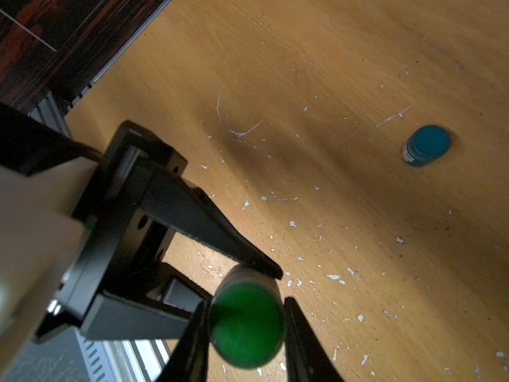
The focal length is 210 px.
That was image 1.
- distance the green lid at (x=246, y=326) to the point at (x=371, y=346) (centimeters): 23
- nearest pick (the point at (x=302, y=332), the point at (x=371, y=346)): point at (x=302, y=332)
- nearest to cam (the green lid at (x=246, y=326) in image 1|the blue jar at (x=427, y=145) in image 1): green lid
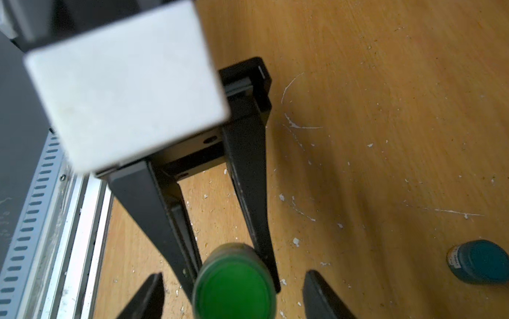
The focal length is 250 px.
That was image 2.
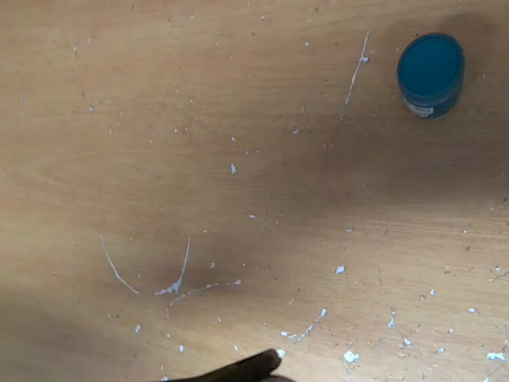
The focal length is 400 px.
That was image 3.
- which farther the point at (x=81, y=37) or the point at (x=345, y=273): point at (x=81, y=37)
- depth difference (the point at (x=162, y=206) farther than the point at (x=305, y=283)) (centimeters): 6
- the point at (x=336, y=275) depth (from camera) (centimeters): 26
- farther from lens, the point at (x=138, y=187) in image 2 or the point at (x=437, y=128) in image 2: point at (x=437, y=128) in image 2
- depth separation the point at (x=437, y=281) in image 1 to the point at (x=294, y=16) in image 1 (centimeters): 10
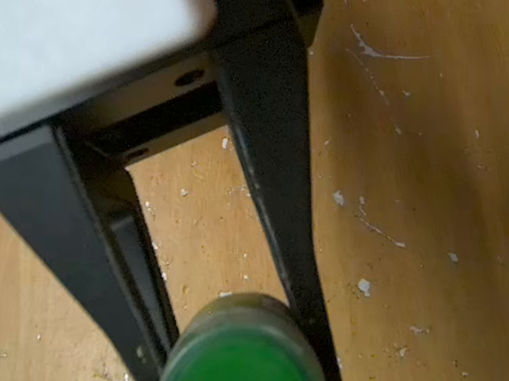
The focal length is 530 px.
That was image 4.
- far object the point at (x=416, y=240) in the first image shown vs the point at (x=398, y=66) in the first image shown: point at (x=398, y=66) in the first image shown
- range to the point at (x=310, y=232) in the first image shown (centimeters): 27
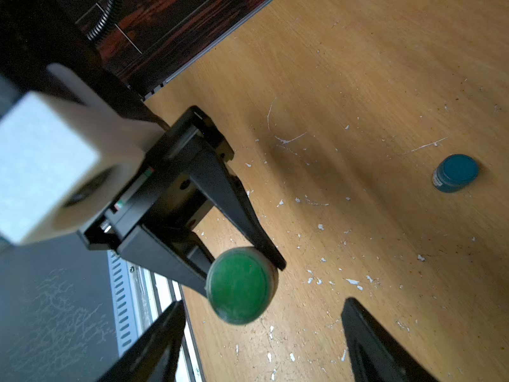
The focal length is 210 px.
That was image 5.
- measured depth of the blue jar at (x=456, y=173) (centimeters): 23
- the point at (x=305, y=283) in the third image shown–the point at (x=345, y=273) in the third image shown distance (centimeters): 3
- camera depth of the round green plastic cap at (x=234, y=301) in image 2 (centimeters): 9
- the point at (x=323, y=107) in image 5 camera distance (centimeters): 35
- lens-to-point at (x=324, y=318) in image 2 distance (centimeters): 8
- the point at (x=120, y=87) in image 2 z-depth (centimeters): 4
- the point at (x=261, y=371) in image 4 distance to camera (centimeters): 10
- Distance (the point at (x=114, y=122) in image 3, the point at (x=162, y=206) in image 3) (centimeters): 9
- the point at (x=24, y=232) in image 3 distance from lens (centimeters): 40
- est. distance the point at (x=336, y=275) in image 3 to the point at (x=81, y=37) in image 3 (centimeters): 33
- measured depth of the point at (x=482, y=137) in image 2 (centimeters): 33
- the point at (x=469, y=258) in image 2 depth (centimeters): 25
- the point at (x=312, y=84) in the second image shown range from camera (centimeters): 38
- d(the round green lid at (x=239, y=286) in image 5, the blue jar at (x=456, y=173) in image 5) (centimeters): 27
